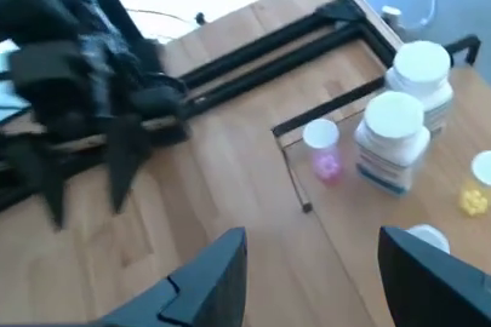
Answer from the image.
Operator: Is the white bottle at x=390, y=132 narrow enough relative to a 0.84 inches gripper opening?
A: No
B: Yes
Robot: A
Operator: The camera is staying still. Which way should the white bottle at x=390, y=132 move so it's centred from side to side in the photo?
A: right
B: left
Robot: B
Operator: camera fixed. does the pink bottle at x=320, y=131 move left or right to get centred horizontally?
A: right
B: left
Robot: B
